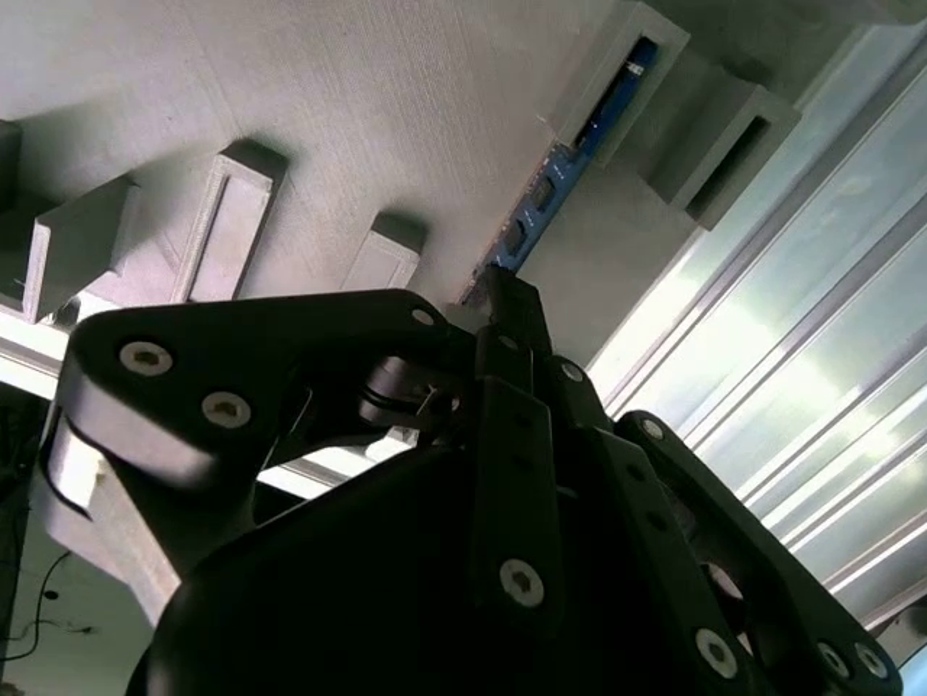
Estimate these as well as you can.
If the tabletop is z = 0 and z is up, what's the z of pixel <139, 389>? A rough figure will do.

It's 12cm up.

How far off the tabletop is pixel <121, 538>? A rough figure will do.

It's 13cm up.

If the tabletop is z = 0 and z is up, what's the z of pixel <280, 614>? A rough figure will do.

Its height is 14cm.

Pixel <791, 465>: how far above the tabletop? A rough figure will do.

It's 0cm up.

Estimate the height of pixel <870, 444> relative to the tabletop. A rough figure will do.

Its height is 0cm.

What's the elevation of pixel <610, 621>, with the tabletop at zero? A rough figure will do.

It's 13cm up.

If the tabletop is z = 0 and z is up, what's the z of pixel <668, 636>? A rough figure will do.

It's 14cm up.

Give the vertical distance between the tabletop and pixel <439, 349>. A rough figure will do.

Its height is 8cm.

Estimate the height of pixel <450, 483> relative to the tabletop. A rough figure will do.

Its height is 11cm.

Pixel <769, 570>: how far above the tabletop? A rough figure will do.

It's 11cm up.

